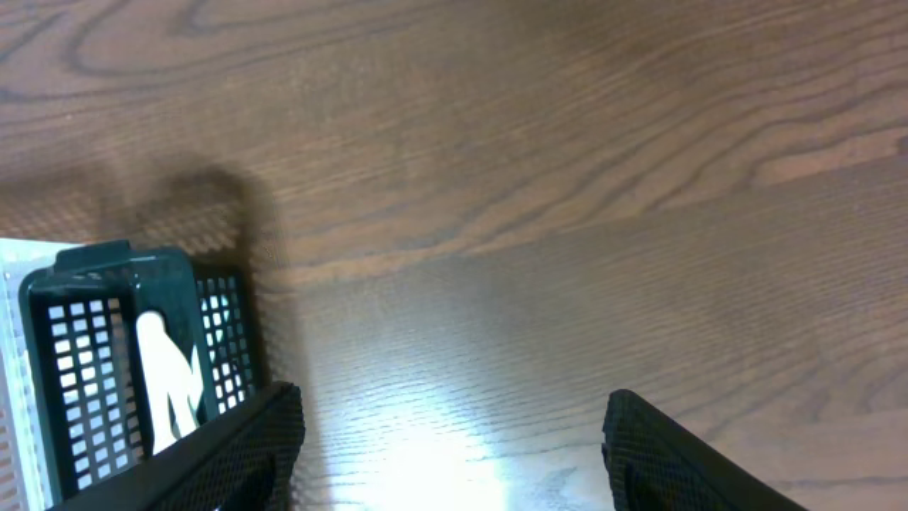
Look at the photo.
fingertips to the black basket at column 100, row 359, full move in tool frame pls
left 0.276 m; down 0.153 m; forward 0.217 m
